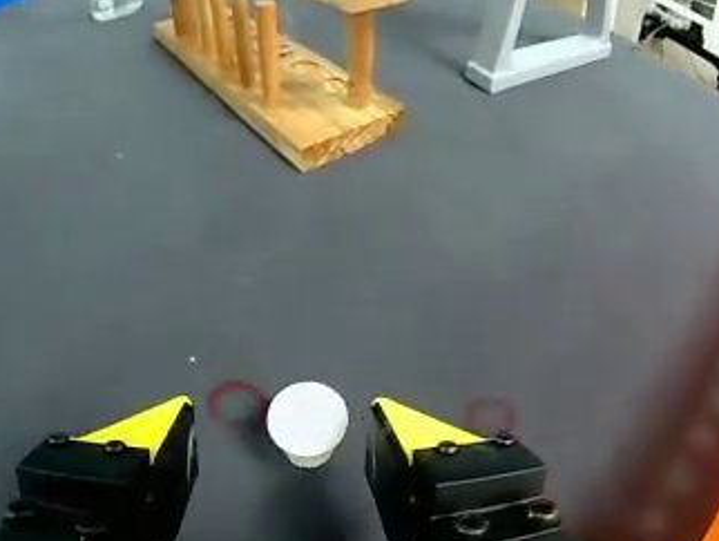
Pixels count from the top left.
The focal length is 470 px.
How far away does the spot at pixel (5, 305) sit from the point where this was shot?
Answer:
About 167 mm
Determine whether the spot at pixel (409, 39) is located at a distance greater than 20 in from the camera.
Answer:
No
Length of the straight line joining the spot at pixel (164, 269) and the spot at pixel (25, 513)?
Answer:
About 139 mm
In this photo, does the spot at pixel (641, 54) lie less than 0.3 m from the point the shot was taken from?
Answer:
No
